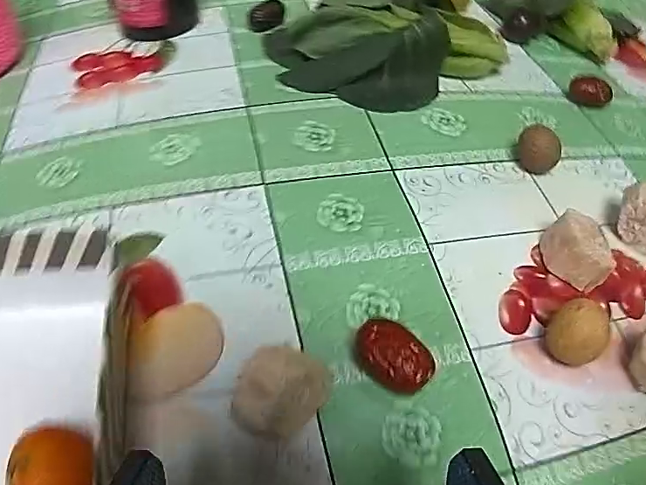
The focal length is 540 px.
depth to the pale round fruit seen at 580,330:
169 mm.
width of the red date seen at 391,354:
19 mm.
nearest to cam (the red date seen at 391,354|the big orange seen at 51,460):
The big orange.
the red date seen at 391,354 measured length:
28 mm.
